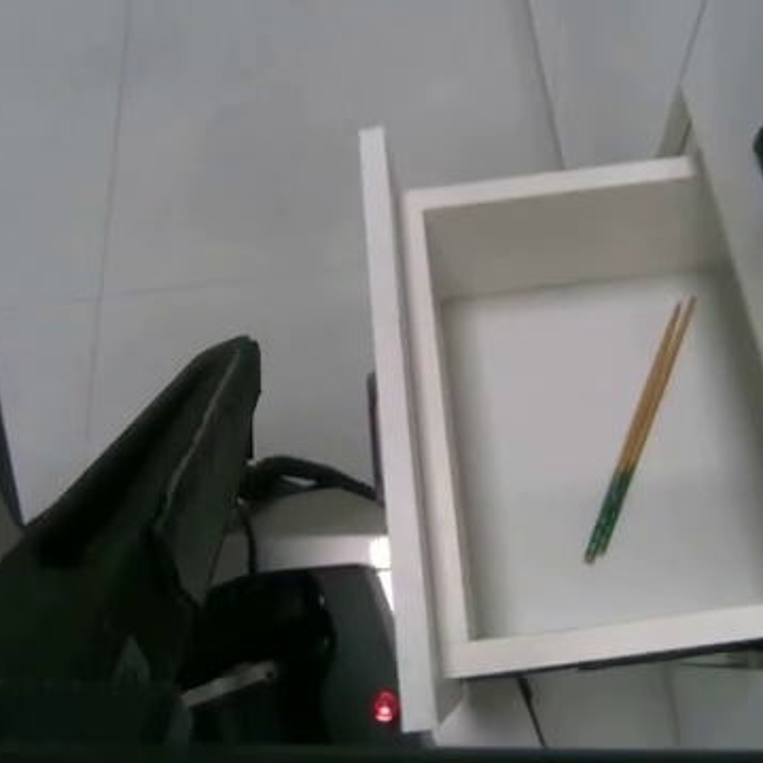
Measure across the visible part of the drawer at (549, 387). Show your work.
True size: about 30.9 cm
Endpoints: (500, 182), (616, 659)
Size in the image = sqrt((616 - 500)^2 + (659 - 182)^2) = 491 px
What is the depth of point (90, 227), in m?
1.102
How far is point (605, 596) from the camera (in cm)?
47.5
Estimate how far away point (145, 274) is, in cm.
106.2
